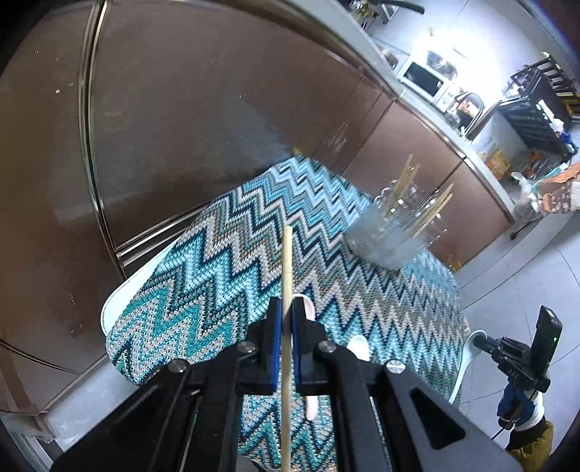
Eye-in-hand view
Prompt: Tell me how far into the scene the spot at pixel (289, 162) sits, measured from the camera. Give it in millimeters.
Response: It's 484 millimeters away.

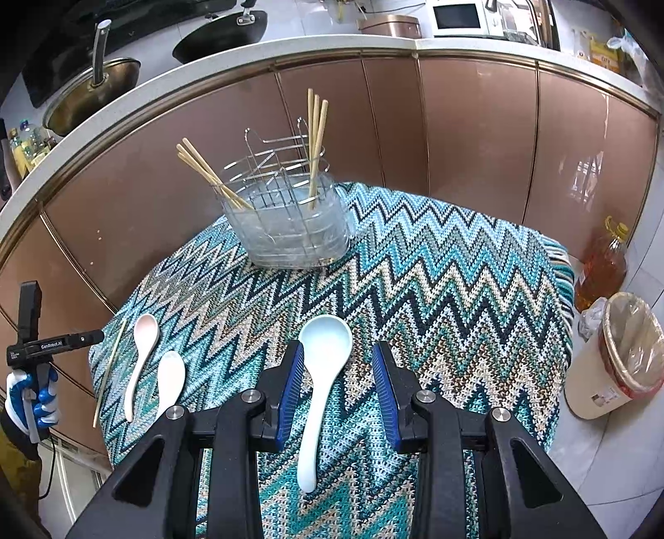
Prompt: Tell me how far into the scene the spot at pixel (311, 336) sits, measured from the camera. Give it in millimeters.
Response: It's 224 millimeters away.

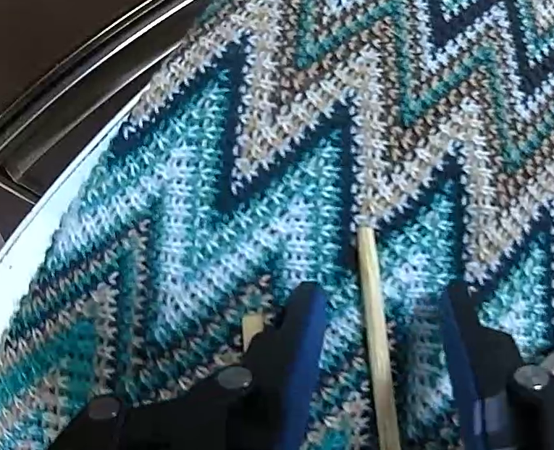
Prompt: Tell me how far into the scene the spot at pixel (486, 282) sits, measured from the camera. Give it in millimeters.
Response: It's 130 millimeters away.

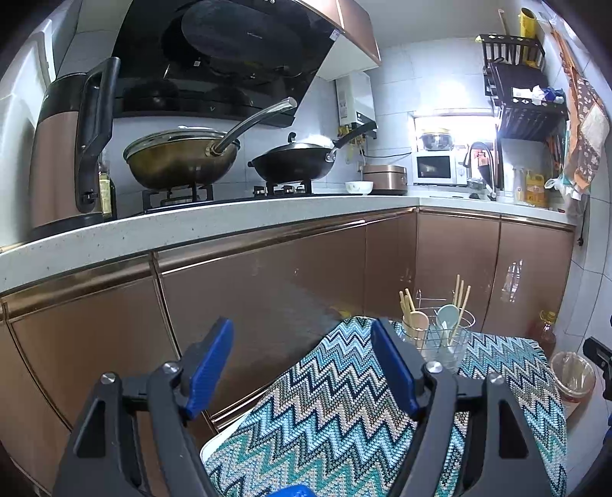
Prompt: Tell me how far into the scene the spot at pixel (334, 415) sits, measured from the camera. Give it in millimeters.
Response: It's 329 millimeters away.

